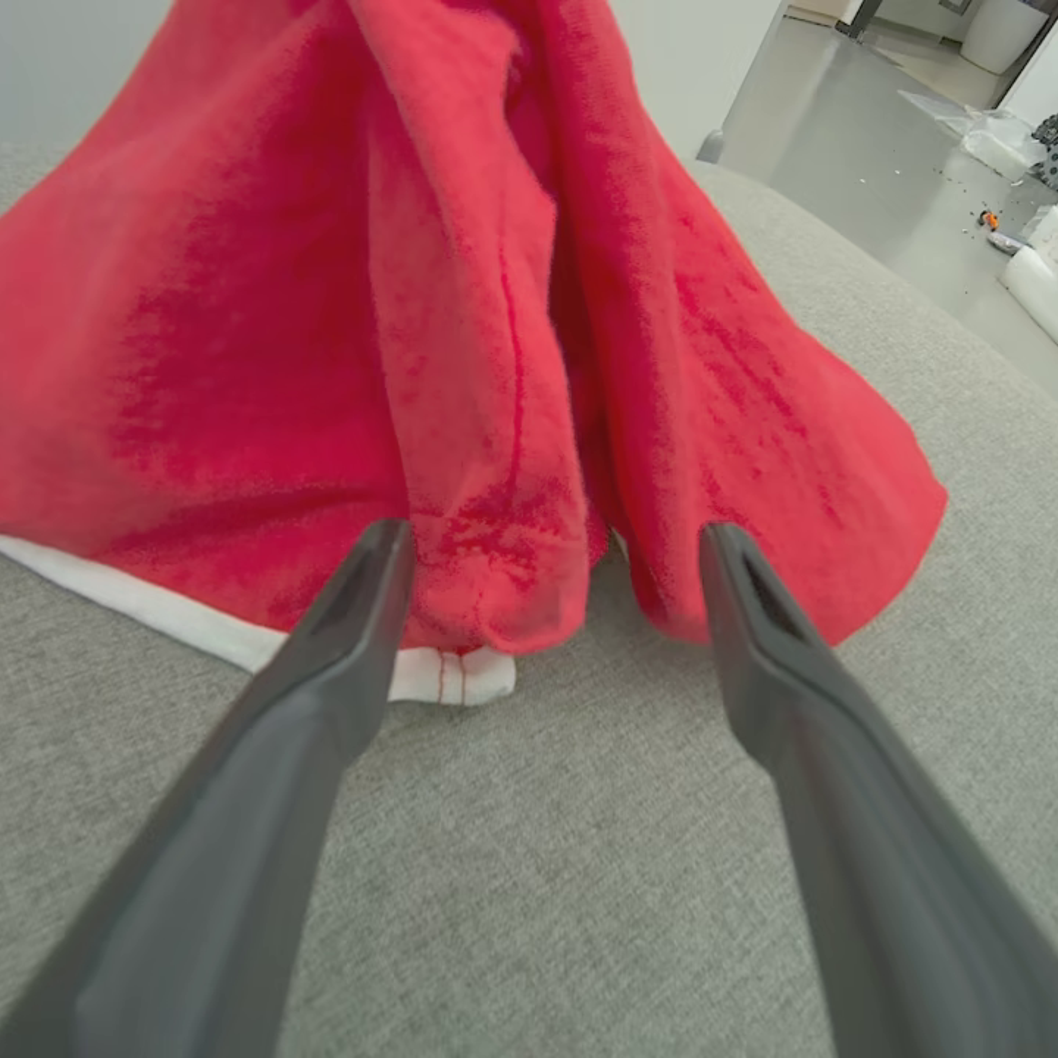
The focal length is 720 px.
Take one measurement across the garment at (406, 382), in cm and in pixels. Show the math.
Physical size ~ 16.2 cm
Opposite edges: (103, 117), (697, 636)
Size in the image = sqrt((697 - 103)**2 + (636 - 117)**2) = 789 px
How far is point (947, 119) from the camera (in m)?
2.98
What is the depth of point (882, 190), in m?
2.03
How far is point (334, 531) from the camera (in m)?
0.15
